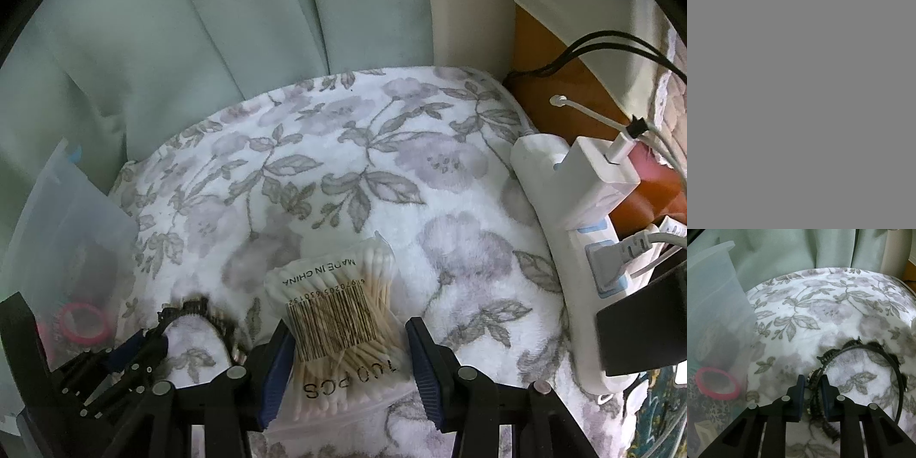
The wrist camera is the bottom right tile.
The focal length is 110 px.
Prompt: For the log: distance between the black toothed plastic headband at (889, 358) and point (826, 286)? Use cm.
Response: ~19.9 centimetres

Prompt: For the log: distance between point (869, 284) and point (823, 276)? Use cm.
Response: ~12.7 centimetres

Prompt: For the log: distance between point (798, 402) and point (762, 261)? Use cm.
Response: ~27.1 centimetres

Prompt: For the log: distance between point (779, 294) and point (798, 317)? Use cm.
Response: ~9.7 centimetres

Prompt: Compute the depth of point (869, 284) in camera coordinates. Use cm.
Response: ~21.3 centimetres

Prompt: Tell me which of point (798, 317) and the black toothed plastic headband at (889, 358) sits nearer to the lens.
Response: The black toothed plastic headband at (889, 358)

